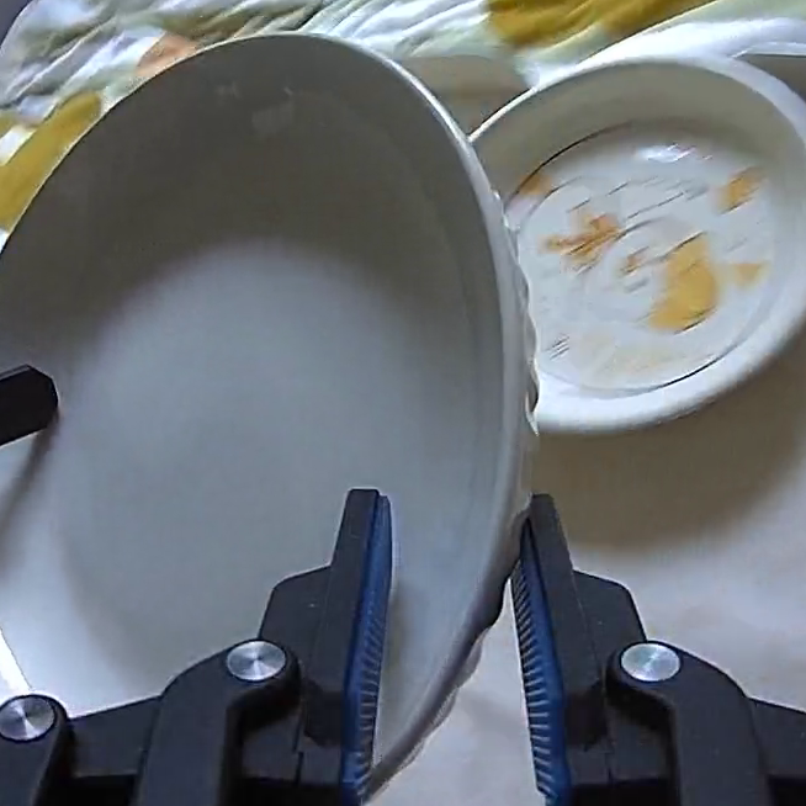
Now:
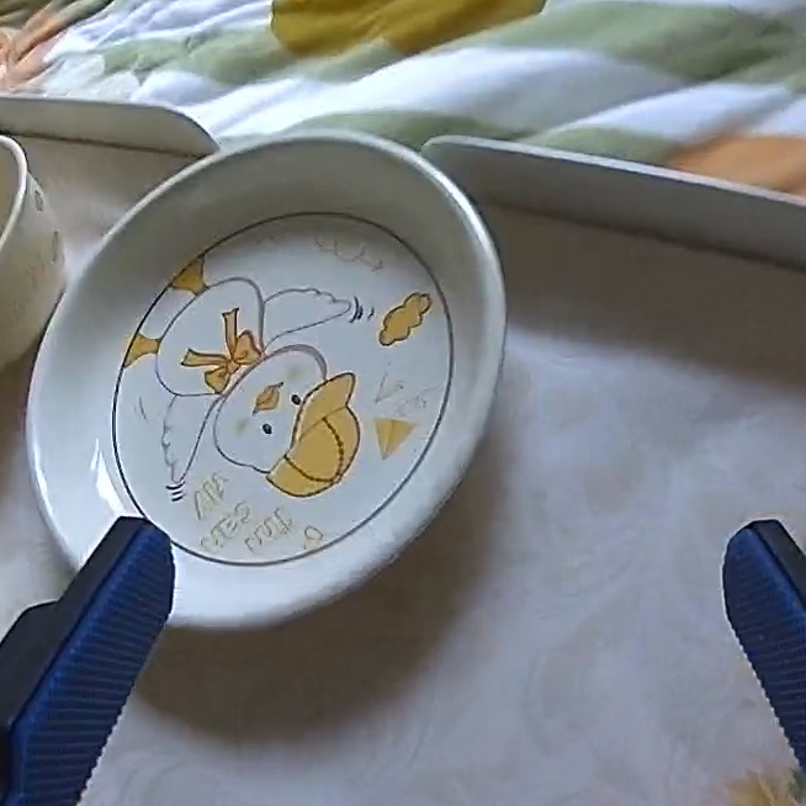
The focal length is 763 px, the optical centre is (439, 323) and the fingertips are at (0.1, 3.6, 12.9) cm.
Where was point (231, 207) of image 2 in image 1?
[564, 124]
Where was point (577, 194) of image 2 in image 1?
out of view
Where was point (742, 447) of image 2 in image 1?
out of view
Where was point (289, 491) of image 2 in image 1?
[665, 329]
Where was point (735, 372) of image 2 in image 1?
out of view
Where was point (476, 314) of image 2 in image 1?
out of view
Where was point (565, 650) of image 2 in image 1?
out of view
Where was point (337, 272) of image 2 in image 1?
[670, 164]
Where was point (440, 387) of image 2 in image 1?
[781, 234]
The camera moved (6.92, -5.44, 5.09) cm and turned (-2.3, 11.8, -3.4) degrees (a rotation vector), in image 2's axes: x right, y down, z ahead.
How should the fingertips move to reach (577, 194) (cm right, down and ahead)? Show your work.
In image 1: out of view, so can't triangulate
Depth ≈ 22.0 cm
Right of the camera = (x - centre x) * depth / focal length = (577 - 439) * 22.0 / 763 = 4.0 cm
Down from the camera = (y - centre y) * depth / focal length = (194 - 323) * 22.0 / 763 = -3.7 cm
Offset = (right, down, depth) - fingertips = (4.0, -3.7, 22.0) - (0.1, 3.6, 12.9) = (3.9, -7.3, 9.1) cm
Between the fingers? no
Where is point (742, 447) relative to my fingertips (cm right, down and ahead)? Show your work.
In image 1: out of view, so can't triangulate
Depth ≈ 18.9 cm
Right of the camera ≈ 8.0 cm
Down from the camera ≈ 3.3 cm
Offset = (right, down, depth) - fingertips = (8.0, 3.3, 18.9) - (0.1, 3.6, 12.9) = (7.9, -0.3, 6.0) cm
Between the fingers? no
